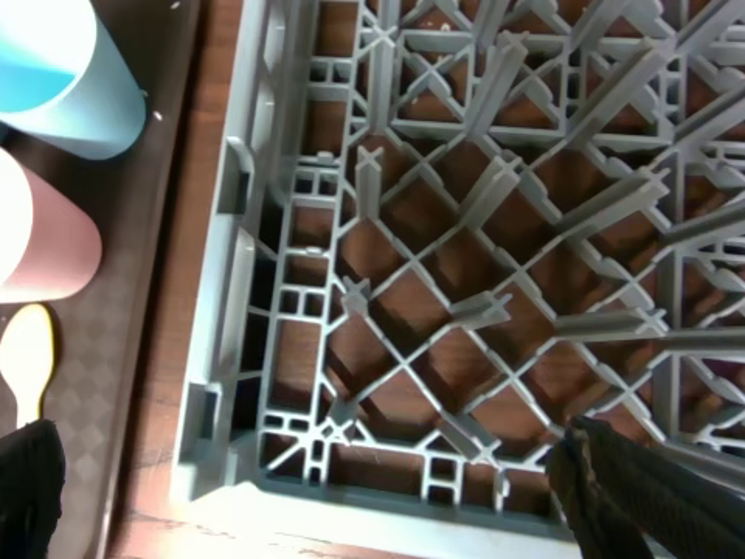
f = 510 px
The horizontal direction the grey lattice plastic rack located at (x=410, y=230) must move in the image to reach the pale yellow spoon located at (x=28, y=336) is left.
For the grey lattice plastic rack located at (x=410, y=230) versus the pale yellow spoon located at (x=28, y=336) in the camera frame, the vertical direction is up.
